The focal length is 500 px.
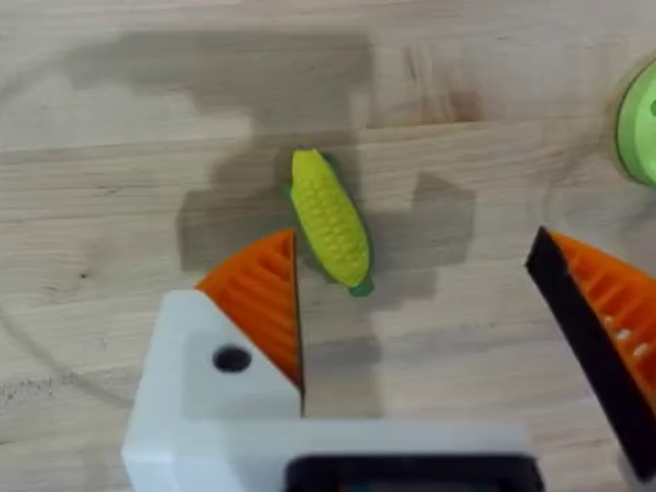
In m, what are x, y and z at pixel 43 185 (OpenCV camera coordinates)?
(-0.118, -0.025, 0.200)

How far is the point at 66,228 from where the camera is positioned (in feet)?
0.672

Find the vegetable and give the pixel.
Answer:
[328,217]

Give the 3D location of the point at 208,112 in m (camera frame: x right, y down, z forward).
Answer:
(-0.052, -0.058, 0.213)

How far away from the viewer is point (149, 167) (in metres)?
0.210

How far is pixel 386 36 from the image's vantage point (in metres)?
0.231

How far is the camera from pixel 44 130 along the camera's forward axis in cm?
19.7

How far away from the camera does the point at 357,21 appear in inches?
8.93

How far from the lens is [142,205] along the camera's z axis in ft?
0.694

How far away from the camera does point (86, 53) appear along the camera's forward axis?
0.197 m

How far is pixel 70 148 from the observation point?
0.658 ft
